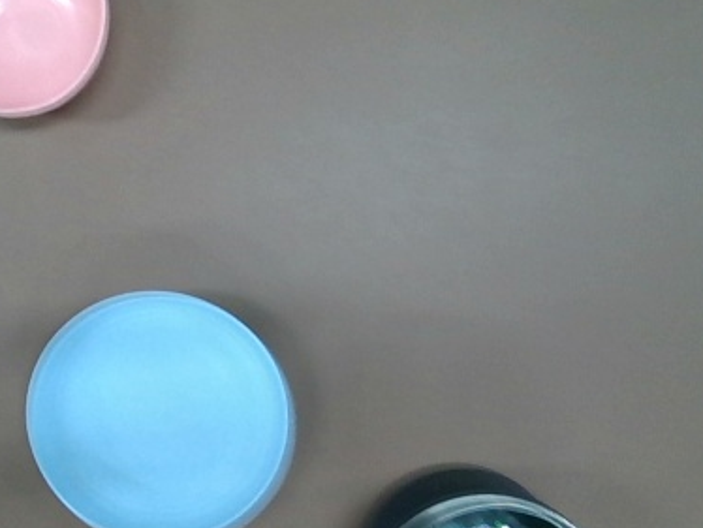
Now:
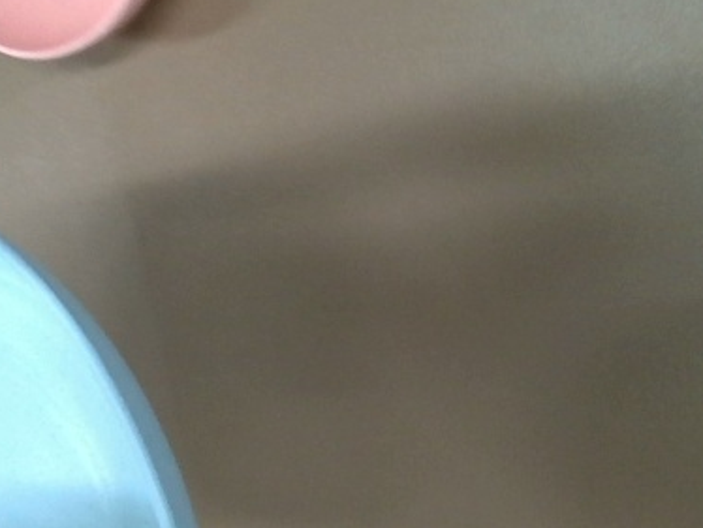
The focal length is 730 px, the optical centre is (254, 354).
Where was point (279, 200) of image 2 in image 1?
[161, 236]
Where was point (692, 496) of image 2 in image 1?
[418, 433]
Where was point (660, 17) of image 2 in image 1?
[393, 149]
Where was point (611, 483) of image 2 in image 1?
[372, 429]
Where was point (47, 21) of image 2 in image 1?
out of view
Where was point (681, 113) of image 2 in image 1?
[404, 201]
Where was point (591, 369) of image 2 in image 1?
[359, 352]
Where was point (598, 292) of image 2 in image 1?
[363, 303]
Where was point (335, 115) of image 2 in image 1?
[205, 183]
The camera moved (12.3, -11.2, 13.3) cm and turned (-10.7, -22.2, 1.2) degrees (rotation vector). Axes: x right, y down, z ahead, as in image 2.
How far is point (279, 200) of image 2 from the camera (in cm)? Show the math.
Same point in image 1: (161, 236)
Lens distortion: small
Corrected for the turn = (161, 236) rotated by (10.7, 22.2, -1.2) degrees = (448, 82)
Shift in x = 448 − 279 = 169 px
Pixels from centre = 448 − 254 = 194 px
Depth = (focal length × move right − pixels from centre × move ahead) / shift = (730 × 12.3 − 194 × 13.3) / 169 = (8979 − 2580.2) / 169 = 6398.8 / 169 = 37.9 cm
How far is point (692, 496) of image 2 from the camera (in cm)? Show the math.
Same point in image 1: (418, 433)
Lens distortion: small
Corrected for the turn = (418, 433) rotated by (10.7, 22.2, -1.2) degrees = (763, 289)
Shift in y = 289 − 496 = -207 px
Pixels from centre = 289 − 354 = -65 px
Depth = (focal length × move down − pixels from centre × move ahead) / shift = (730 × (-11.2) − (-65) × 13.3) / (-207) = (-8176 − (-864.5)) / (-207) = -7311.5 / (-207) = 35.3 cm
